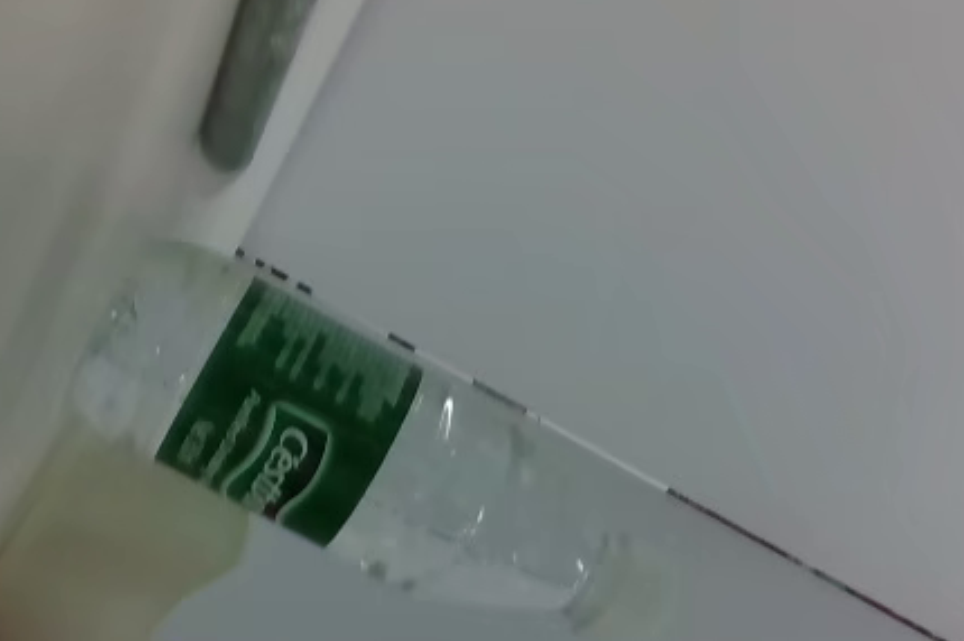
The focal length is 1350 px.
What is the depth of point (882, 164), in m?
0.796
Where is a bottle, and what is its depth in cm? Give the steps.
Location: (355, 469)
Opposite edges: (109, 315), (658, 601)
Size in pixels = sqrt((658 - 109)^2 + (601 - 315)^2) = 619 px
Real size ≈ 16.9 cm
Depth = focal length * real size / size in pixels = 1350 * 16.9 / 619 = 36.9 cm
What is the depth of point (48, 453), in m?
0.408
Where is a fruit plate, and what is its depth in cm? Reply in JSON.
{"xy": [102, 559], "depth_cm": 38.4}
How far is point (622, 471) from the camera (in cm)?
95.6
